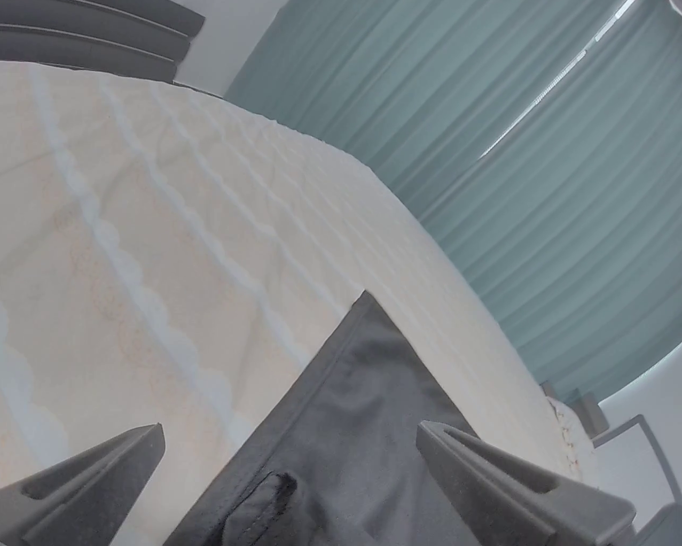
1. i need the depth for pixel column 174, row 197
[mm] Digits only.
198
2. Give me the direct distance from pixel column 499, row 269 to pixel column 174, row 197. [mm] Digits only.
1678
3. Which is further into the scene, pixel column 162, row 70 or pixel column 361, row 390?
pixel column 162, row 70
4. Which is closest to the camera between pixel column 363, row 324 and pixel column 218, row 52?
pixel column 363, row 324
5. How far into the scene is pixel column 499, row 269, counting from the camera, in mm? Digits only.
1516
